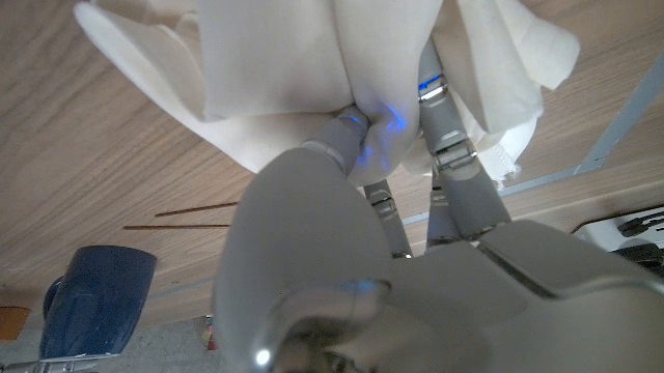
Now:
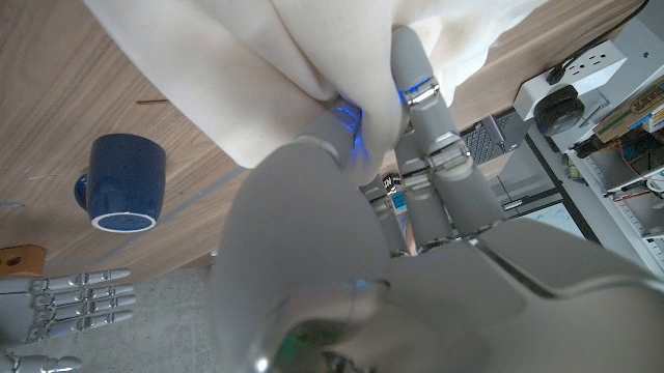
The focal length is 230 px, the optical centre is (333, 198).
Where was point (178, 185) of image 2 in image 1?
[171, 277]
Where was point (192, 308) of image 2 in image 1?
[177, 363]
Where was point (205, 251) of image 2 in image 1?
[199, 314]
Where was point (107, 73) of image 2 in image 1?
[90, 207]
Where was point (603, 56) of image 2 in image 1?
out of view
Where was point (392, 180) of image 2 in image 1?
hidden
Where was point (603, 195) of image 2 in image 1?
out of view
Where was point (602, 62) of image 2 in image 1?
out of view
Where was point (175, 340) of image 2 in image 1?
out of view
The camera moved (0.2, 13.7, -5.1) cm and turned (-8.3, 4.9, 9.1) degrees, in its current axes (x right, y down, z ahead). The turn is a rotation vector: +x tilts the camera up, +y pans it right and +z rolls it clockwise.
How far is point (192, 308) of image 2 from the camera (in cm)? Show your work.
In image 1: (177, 363)
Lens distortion: small, but non-square pixels can throw off triangulation
Depth ≈ 105.5 cm
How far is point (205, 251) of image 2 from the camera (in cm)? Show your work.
In image 1: (199, 314)
Lens distortion: small, but non-square pixels can throw off triangulation
Depth ≈ 80.1 cm
